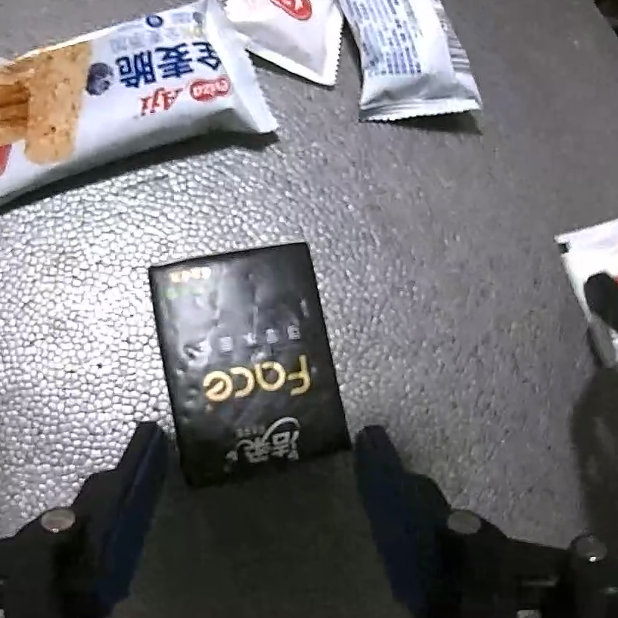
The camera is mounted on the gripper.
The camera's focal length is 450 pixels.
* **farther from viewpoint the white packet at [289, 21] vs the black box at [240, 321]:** white packet
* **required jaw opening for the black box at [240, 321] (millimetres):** 49
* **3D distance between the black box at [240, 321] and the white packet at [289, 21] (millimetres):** 124
